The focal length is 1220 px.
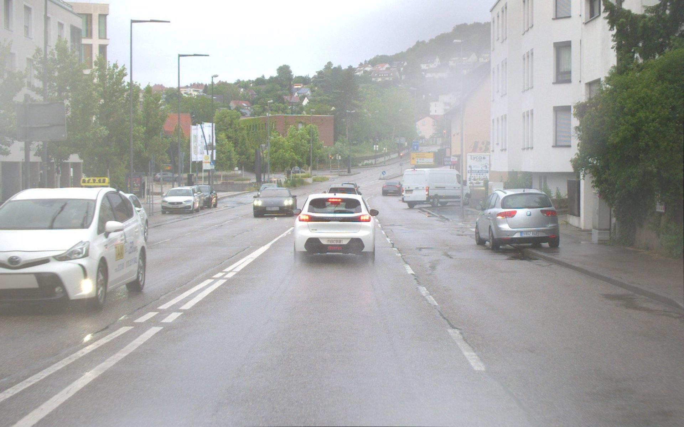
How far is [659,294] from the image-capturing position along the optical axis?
17774 mm

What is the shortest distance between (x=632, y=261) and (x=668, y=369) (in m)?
14.1

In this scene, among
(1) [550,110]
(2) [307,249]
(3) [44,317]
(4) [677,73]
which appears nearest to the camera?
(3) [44,317]

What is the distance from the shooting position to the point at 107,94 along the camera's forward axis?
62.6m

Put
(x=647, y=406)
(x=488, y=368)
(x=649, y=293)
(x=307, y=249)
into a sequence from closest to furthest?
(x=647, y=406)
(x=488, y=368)
(x=649, y=293)
(x=307, y=249)

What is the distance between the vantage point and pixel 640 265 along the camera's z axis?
77.6ft

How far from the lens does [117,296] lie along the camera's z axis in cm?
1617

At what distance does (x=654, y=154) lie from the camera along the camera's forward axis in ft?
82.8

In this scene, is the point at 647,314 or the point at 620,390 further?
the point at 647,314

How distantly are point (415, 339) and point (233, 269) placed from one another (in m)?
11.4

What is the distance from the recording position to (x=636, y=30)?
29260 mm

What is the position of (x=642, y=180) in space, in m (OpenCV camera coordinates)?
(6.44, -0.62, 26.00)

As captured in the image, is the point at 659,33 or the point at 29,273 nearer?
the point at 29,273

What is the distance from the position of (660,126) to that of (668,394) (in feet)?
52.3

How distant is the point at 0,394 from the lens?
29.5 feet

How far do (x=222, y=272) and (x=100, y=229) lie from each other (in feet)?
21.2

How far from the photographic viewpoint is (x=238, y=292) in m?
18.1

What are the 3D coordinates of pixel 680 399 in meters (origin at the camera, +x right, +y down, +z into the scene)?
(2.54, 1.41, 9.09)

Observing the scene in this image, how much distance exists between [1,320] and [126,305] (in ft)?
7.21

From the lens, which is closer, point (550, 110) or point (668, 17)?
point (668, 17)

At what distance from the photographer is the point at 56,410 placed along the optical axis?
27.7 ft

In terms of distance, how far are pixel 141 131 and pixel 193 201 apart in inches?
355

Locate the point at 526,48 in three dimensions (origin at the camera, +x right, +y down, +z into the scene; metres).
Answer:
(9.34, -7.97, 60.90)
